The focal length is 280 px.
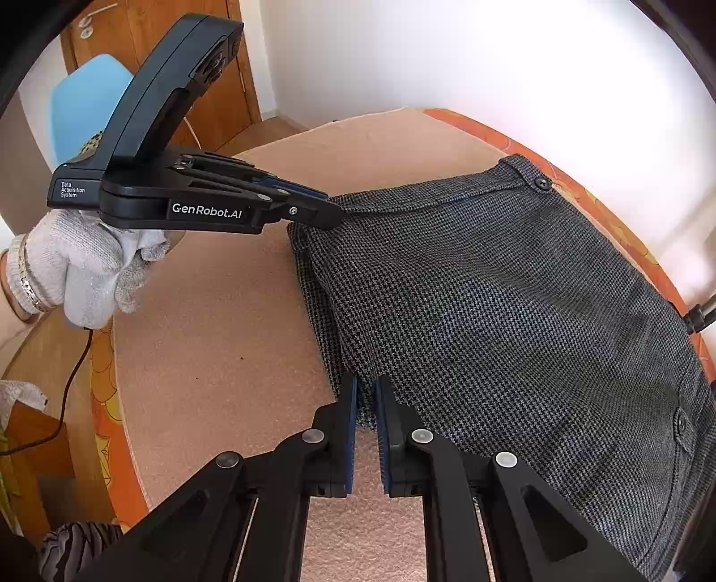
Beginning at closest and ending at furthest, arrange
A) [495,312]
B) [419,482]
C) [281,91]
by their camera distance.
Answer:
[419,482], [495,312], [281,91]

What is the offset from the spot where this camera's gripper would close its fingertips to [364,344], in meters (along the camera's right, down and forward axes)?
(0.001, -0.019, 0.009)

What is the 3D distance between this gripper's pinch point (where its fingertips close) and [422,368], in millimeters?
31

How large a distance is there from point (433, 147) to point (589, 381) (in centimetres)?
32.0

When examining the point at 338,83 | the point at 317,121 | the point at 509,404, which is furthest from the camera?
the point at 317,121

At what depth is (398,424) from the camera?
0.085m

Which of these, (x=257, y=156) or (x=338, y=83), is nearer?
(x=257, y=156)

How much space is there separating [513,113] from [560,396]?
457mm

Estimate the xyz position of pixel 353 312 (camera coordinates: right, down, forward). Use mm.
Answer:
(-4, 1, 146)

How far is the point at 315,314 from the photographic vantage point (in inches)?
6.54

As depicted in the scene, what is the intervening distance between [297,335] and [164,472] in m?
0.134

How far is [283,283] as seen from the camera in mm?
192

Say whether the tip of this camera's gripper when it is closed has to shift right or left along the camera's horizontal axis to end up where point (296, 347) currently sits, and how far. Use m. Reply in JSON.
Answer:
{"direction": "left", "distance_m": 0.041}

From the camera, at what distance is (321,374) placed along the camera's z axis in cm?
15.7

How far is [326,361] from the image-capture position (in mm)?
152

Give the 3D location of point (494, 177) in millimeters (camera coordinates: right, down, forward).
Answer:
(128, -127, 220)

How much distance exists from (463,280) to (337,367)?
0.295 ft

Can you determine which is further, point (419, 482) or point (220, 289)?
point (220, 289)

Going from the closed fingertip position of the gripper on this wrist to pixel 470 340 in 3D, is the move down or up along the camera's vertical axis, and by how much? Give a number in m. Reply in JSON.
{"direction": "up", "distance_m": 0.020}

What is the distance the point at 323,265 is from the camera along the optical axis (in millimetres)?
167

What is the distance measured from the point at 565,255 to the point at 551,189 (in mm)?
83

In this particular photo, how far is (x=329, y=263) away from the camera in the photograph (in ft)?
0.541

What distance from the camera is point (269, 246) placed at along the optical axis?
21.3cm

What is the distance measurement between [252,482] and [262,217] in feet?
0.362

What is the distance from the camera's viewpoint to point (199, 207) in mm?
99

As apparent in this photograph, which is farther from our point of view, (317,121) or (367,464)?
(317,121)

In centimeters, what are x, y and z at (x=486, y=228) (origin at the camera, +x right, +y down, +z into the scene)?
(9.9, -6.4, 19.4)
